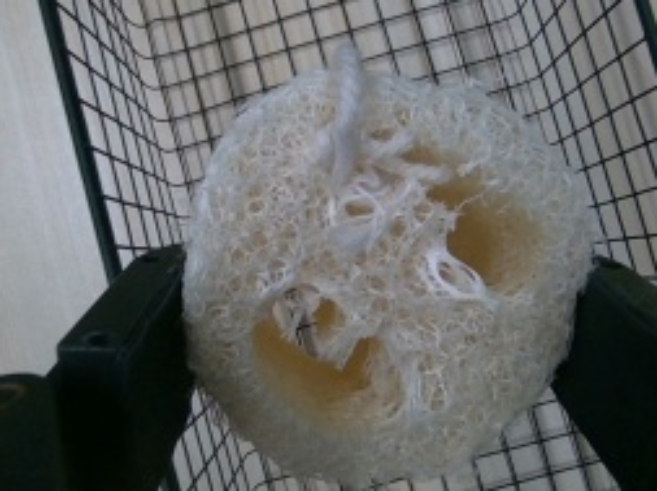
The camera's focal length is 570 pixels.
The physical width of the pale round loofah sponge comes out to 5.2 cm.
